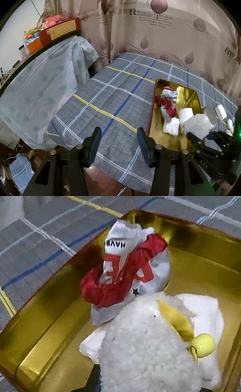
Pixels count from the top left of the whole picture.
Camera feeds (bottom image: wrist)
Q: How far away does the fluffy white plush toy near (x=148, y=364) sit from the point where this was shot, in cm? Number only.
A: 8.0
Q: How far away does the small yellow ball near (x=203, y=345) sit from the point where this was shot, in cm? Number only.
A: 9.9
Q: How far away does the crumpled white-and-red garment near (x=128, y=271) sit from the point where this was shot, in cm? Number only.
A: 19.7
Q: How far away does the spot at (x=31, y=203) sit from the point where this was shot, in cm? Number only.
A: 75.6
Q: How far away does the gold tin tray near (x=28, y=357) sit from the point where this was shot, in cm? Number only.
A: 19.8
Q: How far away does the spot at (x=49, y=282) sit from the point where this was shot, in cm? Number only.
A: 19.9
